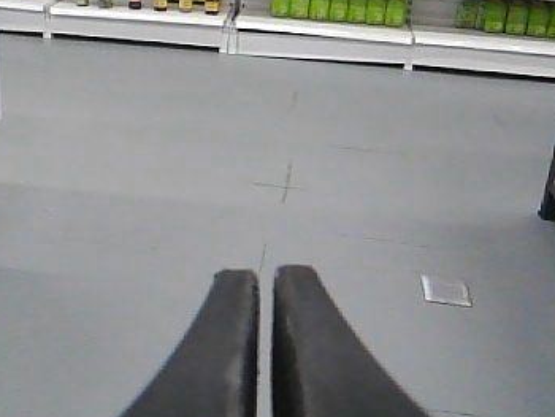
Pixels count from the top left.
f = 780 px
how much further back is the point at (525, 168) compared to the point at (352, 405)
Reply in plain English.
Close to 8.9 ft.
Give the depth of the point at (100, 206) relative to the camera. Reply in plain English.
Its depth is about 7.4 ft.
Say the depth of the point at (243, 91). Reply in plain English.
Estimated at 11.0 ft.
Please determine whether the point at (64, 67) is closer to the camera than the point at (297, 406). Reply YES or NO.
NO.
Guess how far the point at (232, 140) is from the lens. Reply in plain English.
Roughly 9.3 ft from the viewpoint.
How far is the point at (100, 206) from the point at (525, 168)? Reply in plain English.
About 4.9 ft, straight-line.
